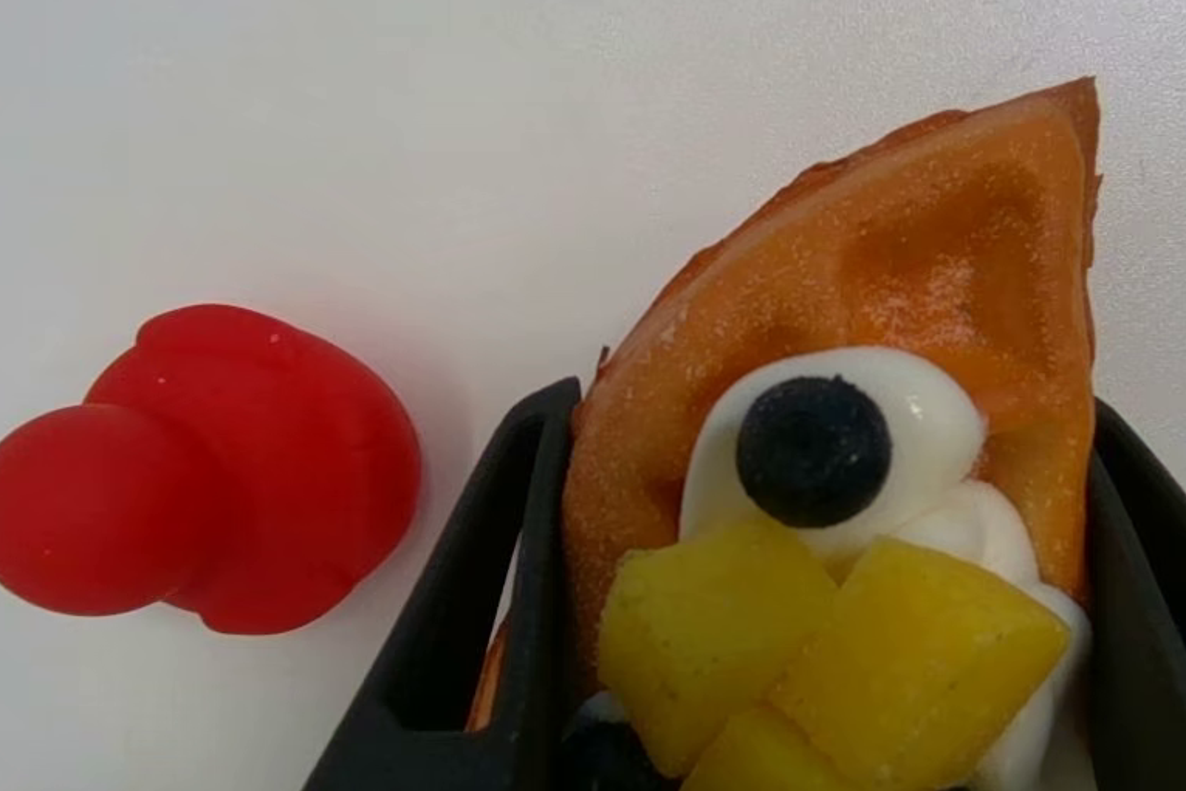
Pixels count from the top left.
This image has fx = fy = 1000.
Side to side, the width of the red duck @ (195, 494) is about 0.046 m.
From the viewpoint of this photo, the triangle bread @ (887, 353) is 0.098 m away.
